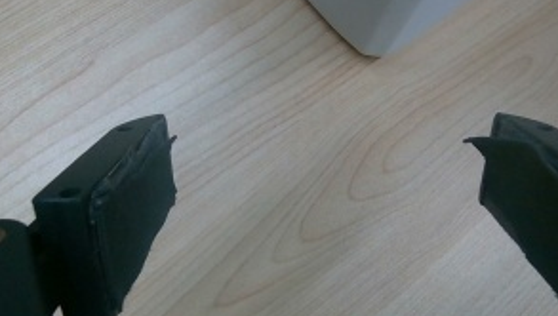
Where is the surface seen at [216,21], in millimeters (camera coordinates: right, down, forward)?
(-32, -70, 212)

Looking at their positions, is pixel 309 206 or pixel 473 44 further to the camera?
pixel 473 44

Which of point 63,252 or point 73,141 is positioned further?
point 73,141

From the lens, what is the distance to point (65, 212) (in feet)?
0.230

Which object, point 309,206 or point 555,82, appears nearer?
point 309,206

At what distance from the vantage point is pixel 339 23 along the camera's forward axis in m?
0.197

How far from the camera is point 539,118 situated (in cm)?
20.5

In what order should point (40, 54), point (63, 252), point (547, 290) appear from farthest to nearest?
point (40, 54) > point (547, 290) > point (63, 252)

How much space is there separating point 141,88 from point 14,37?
0.069m

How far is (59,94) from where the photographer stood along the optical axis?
0.656ft

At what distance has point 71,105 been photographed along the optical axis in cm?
19.9

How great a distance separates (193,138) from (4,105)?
0.090 metres

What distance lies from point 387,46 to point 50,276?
16.4 cm

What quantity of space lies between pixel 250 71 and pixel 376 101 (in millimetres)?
65

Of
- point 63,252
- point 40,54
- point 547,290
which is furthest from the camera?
point 40,54

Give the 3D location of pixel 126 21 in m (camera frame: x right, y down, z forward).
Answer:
(-0.077, -0.069, 0.211)

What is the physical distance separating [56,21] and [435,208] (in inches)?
8.17

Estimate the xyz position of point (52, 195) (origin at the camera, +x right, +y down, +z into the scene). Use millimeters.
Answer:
(-38, 6, 72)

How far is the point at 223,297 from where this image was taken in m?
0.180

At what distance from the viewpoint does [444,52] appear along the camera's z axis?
0.698 ft

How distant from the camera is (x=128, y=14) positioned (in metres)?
0.212

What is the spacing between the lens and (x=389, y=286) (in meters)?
0.183
